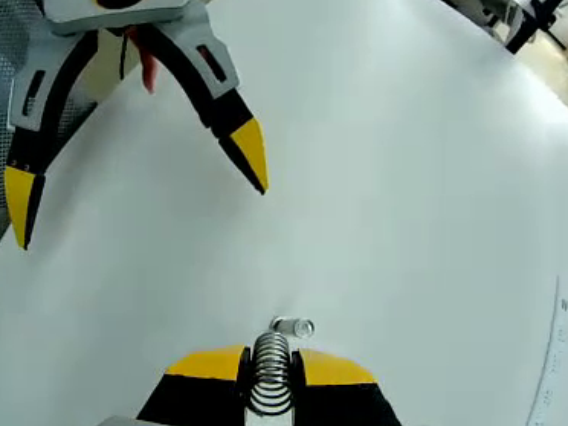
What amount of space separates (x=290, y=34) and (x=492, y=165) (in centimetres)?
30.2

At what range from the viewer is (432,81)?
37.9cm

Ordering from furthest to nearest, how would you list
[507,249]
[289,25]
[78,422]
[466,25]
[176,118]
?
[466,25] → [289,25] → [507,249] → [176,118] → [78,422]

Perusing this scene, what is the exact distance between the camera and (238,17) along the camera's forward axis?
0.332m

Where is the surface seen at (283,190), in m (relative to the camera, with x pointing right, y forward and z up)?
(-0.001, 0.270, 0.019)

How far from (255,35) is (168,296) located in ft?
0.944

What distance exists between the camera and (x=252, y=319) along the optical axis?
22.9 cm

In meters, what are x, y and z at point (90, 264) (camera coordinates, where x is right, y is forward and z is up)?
(-0.144, 0.210, -0.041)

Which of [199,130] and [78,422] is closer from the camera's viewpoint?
[78,422]

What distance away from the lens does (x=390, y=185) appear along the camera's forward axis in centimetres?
29.9

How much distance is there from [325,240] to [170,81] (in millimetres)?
207

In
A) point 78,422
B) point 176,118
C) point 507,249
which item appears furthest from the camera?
point 507,249

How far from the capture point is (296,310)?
239 mm

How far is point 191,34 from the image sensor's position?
16.7cm

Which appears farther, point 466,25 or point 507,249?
point 466,25

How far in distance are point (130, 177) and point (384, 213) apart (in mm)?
222

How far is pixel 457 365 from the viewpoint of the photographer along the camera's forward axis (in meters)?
0.254

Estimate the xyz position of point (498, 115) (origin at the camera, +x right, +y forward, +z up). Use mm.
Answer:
(330, 400, 141)

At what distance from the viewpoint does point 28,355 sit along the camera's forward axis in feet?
0.566

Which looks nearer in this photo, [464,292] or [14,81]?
[14,81]

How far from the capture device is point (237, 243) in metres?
0.245

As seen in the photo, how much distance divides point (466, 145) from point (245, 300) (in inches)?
12.44

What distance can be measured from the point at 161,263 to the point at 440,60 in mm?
455
